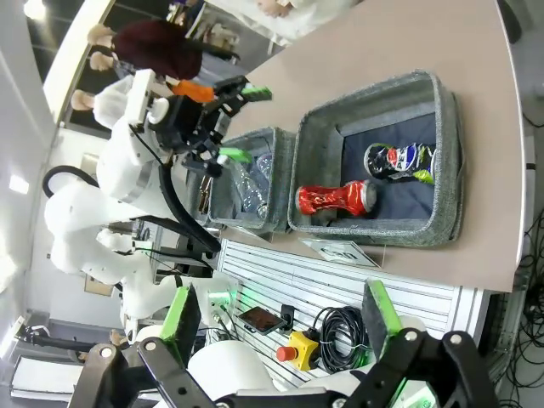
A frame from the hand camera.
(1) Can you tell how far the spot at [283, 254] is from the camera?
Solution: The camera is 0.905 meters from the spot at [283, 254].
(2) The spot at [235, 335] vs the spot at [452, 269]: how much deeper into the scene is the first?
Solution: Close to 0.674 meters.
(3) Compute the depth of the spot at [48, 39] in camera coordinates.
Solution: That's 4.230 meters.
